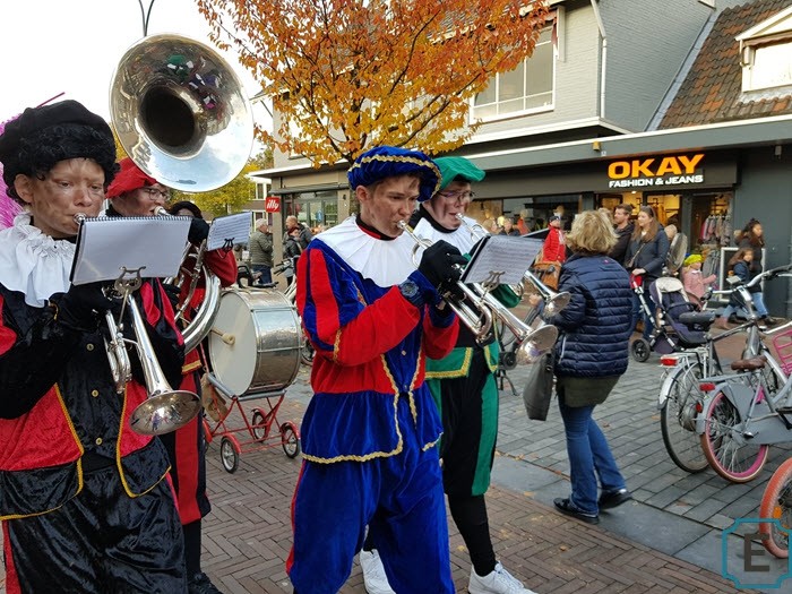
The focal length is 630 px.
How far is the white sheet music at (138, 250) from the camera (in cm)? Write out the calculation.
Edge pixels: (75, 251), (186, 249)
Actual span ≈ 27.7 cm
Span in the image = √((186 - 75)² + (251 - 249)²) = 111 px
Distance from the camera = focal length × actual span / span in the image = 630 × 27.7 / 111 = 157.2 cm
